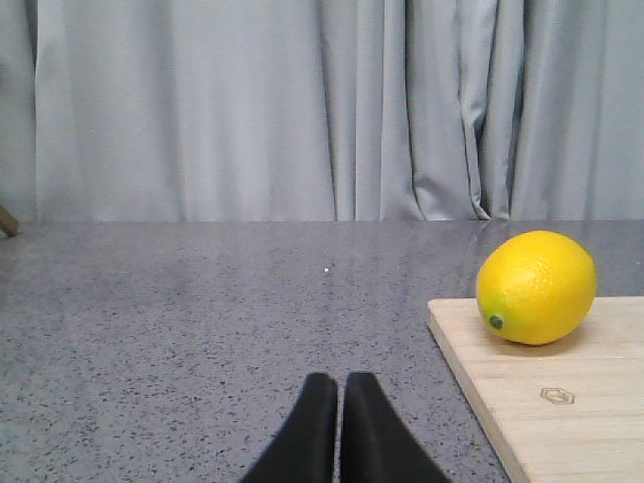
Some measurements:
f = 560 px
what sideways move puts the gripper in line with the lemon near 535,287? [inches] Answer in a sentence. The lateral move that lines the hand up with the lemon near 535,287 is 5 in right.
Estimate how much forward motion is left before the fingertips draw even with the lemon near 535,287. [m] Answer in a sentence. Along where the gripper points, the separation between its tips and the lemon near 535,287 is 0.20 m.
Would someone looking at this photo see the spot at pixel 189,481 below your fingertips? Yes.
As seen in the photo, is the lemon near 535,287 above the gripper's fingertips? Yes.
